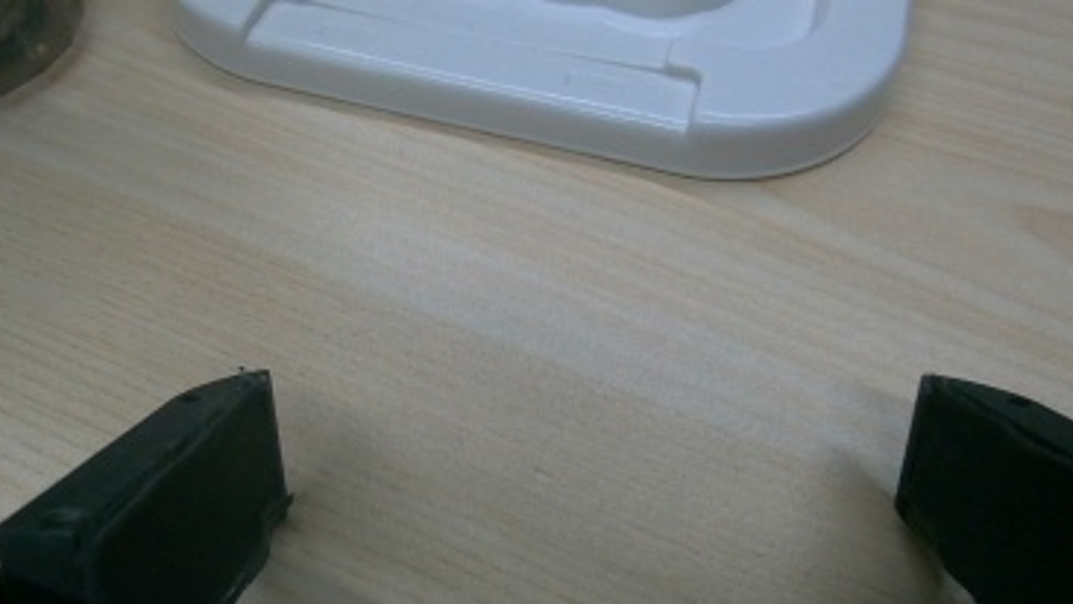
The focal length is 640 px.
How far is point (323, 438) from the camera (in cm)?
10.2
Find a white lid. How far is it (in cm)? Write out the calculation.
Pixel: (716, 89)
Edge pixels: (297, 89), (883, 89)
Apparent size = 883 - 297 = 586 px
True size: about 11.9 cm
Distance from the camera = focal length * true size / apparent size = 640 * 11.9 / 586 = 13.0 cm
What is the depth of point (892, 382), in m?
0.106
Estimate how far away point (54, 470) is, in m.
0.100
